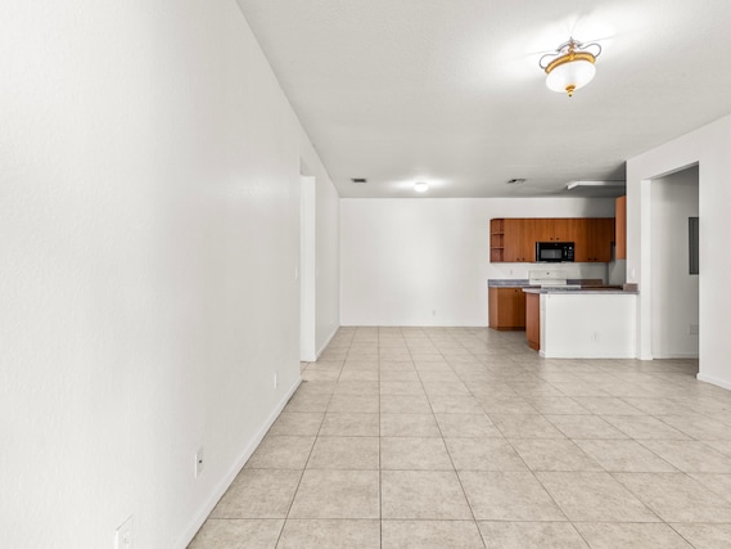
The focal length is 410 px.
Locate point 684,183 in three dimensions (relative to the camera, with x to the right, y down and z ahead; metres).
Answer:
(4.16, -1.19, 5.28)

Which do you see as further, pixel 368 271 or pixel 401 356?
pixel 368 271

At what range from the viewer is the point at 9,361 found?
2.94 feet

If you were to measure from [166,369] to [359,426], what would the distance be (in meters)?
1.83

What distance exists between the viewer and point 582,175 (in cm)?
646

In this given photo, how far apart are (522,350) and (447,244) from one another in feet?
10.1

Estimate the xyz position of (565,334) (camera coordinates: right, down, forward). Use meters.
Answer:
(2.73, 0.82, 5.53)

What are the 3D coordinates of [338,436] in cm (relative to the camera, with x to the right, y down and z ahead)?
(-19, 113, 286)

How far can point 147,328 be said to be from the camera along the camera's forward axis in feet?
4.66

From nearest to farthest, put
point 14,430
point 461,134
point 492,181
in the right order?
point 14,430, point 461,134, point 492,181

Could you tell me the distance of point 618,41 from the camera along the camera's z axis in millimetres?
2618

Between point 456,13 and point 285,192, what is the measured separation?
1.82 metres

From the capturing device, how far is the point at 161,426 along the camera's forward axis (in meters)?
1.50

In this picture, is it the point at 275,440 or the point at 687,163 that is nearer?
the point at 275,440

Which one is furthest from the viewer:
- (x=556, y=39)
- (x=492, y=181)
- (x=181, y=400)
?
(x=492, y=181)

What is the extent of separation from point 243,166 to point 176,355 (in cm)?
122

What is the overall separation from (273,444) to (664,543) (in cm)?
215

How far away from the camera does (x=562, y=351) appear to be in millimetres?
5527

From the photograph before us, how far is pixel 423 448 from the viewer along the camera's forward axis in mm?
2674

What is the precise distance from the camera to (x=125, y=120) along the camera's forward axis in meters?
1.29

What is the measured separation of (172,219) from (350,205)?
23.2 ft

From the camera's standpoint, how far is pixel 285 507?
201 cm
